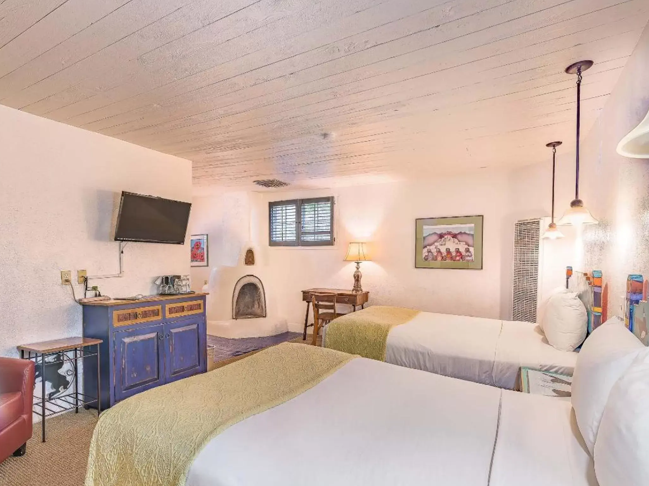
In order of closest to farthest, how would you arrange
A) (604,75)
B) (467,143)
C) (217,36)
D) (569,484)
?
(569,484)
(217,36)
(604,75)
(467,143)

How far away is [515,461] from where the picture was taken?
46.7 inches

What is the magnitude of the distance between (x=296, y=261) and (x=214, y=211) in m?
1.73

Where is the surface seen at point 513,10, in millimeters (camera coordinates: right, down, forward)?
(807, -993, 1628)

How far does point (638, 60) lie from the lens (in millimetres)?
1866

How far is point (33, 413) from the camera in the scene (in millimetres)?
2630

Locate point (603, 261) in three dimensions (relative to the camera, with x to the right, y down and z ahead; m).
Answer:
(1.90, 0.14, 2.54)

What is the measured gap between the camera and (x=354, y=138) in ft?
11.1

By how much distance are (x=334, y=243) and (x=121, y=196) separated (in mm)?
3300

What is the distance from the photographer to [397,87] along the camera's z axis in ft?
7.70

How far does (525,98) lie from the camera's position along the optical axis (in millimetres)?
2515

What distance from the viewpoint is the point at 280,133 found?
10.5 feet

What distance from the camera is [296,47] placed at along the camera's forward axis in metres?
1.89

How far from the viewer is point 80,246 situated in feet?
10.2

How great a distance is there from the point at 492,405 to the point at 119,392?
2.88 metres

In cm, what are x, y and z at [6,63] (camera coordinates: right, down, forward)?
(-184, -103, 203)

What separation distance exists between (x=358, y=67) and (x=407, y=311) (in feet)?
9.07

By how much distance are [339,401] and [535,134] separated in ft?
9.65

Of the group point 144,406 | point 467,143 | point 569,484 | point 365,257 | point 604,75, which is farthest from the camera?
point 365,257

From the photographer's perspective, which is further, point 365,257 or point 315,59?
point 365,257

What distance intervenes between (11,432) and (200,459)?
5.92 ft

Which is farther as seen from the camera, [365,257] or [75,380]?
[365,257]
